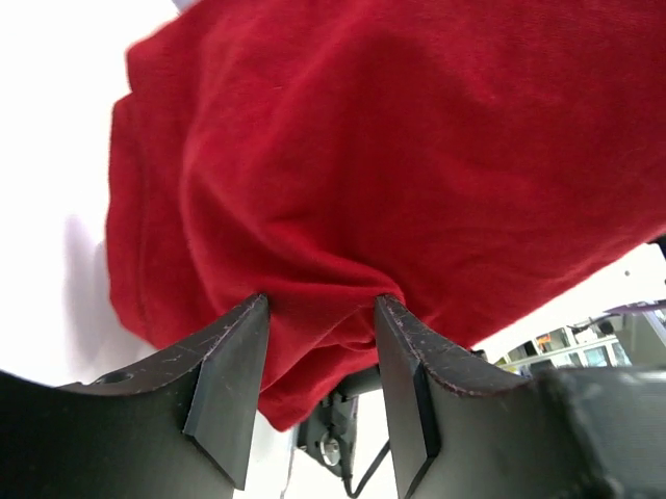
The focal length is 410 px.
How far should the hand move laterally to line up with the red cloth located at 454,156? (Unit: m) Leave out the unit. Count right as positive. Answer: +0.042
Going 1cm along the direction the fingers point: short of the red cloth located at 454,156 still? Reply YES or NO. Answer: YES.
